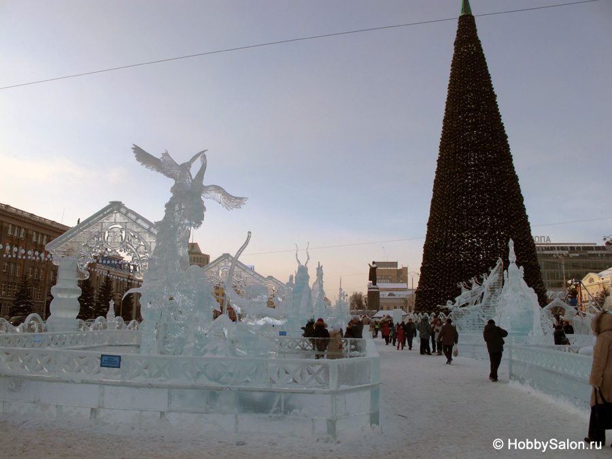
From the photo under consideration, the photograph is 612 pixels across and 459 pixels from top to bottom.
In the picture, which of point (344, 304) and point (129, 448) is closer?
point (129, 448)

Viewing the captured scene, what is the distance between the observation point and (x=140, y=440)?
580 cm

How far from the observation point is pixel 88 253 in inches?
583

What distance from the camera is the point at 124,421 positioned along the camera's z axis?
21.0 ft

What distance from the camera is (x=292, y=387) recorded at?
20.2 ft

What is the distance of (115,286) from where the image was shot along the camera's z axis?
69375 mm

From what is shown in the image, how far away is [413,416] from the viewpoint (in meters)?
7.38

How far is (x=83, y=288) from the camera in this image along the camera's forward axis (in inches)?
1780

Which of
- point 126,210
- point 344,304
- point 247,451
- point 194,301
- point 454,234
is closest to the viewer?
point 247,451

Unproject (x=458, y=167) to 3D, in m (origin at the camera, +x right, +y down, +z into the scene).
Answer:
(9.07, -3.68, 27.55)

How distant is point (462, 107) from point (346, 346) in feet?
70.8

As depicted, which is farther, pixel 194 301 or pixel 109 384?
pixel 194 301

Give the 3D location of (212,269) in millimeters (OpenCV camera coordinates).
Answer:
(-6172, 2648, 30609)

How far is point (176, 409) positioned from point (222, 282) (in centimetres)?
2312

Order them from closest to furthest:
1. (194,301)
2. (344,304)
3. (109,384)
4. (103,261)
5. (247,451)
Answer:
(247,451) → (109,384) → (194,301) → (103,261) → (344,304)

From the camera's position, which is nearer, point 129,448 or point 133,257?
point 129,448

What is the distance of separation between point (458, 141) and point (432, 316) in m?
10.6

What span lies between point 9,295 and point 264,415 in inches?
1977

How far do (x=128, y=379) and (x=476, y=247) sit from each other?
76.8 ft

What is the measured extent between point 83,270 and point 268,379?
11.1m

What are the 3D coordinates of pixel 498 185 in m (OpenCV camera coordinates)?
(11.11, -2.52, 26.81)

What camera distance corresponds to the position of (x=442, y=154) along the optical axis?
1137 inches

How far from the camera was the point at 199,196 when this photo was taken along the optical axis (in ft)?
30.5
